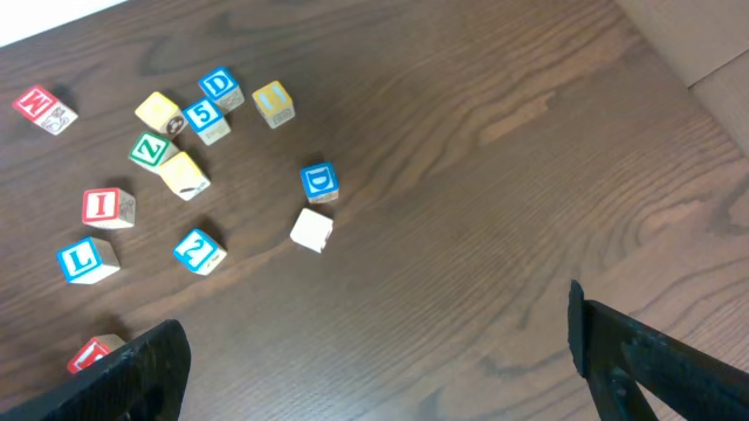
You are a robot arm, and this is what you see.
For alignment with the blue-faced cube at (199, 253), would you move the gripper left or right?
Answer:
Left.
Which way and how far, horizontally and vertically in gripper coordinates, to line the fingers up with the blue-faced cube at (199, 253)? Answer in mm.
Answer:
Left: 157 millimetres; down: 108 millimetres.
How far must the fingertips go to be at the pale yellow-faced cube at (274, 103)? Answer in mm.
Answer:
343 millimetres.
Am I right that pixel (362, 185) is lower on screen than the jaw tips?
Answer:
No.
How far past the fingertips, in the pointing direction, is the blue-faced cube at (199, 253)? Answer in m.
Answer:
0.223 metres.
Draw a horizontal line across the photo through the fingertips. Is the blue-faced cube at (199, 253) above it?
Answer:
Yes.
